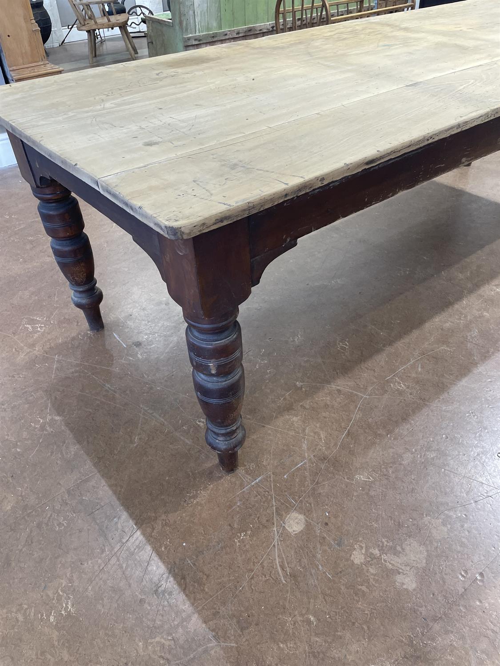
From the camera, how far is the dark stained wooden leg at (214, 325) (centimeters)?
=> 180.1 cm
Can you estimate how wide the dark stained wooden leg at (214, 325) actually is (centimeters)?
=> 12.9 cm
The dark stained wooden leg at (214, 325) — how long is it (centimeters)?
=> 58.5 cm
